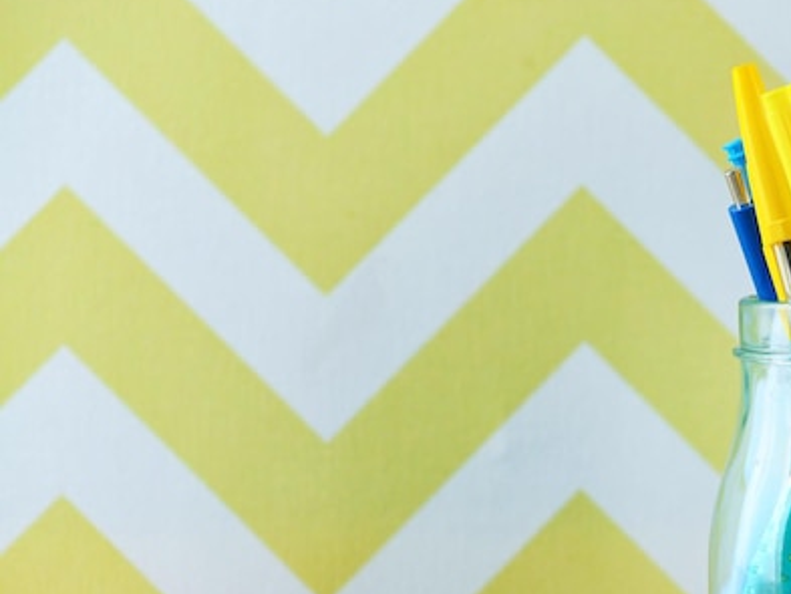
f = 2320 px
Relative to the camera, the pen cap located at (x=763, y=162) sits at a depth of 53.1 cm.
